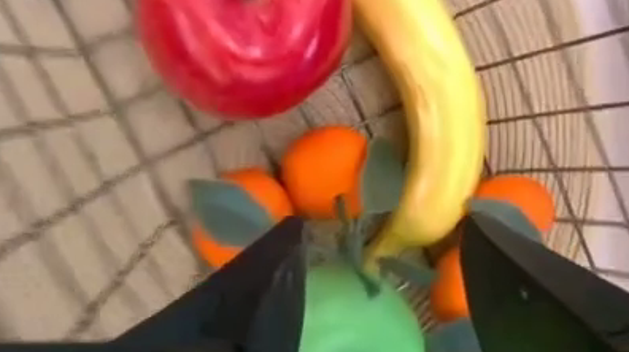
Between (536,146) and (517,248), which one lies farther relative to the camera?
(536,146)

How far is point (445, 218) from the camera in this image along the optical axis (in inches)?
8.72

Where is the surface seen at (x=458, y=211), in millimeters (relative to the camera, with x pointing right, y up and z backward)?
(63, -15, -224)

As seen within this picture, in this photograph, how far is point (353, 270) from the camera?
0.208 metres

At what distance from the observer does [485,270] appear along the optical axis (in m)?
0.093

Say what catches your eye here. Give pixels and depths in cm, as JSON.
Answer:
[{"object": "red apple", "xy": [242, 7], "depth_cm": 16.5}, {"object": "yellow banana", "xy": [416, 67], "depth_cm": 21.0}]

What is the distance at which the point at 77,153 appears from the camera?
0.224m

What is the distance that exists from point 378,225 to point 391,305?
3.4cm

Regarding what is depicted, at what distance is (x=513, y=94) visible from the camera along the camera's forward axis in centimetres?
26.9

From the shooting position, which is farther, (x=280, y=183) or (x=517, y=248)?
(x=280, y=183)

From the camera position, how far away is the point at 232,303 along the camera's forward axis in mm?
68

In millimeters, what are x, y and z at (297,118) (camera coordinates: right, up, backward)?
(-7, 28, -244)

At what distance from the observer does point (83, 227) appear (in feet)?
0.750

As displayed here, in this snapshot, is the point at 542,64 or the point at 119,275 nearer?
the point at 119,275

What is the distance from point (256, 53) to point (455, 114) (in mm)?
92

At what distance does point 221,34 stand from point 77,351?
141 millimetres

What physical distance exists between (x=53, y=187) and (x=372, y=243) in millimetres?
139

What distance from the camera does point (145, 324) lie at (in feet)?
0.206
